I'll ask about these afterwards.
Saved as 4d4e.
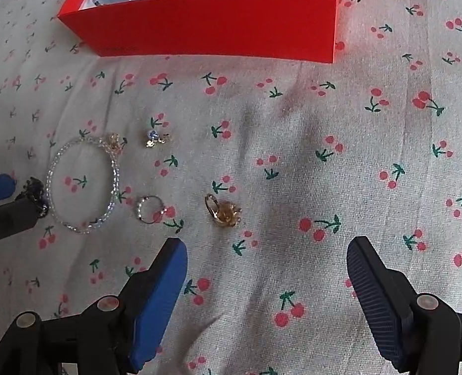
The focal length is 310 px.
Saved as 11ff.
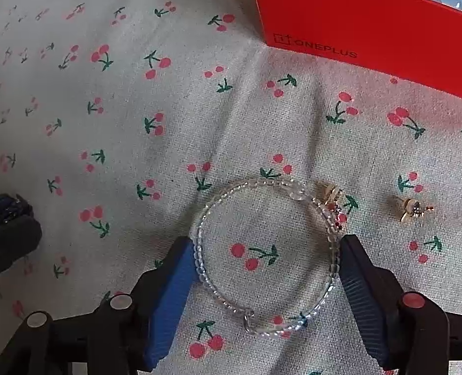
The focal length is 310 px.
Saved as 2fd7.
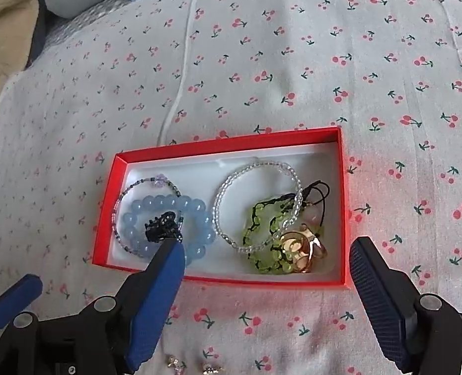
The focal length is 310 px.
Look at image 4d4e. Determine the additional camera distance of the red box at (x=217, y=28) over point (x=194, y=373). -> Approximately 2.5cm
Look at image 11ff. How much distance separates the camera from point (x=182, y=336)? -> Approximately 11.5cm
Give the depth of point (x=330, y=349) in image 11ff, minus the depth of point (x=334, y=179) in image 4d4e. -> -3.4cm
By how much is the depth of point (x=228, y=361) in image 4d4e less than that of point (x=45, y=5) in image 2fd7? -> 49.7cm
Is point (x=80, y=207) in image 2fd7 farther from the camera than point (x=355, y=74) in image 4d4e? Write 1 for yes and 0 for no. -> 1
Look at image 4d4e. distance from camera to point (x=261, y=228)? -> Approximately 14.6cm
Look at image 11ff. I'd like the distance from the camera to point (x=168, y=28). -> Approximately 14.6cm
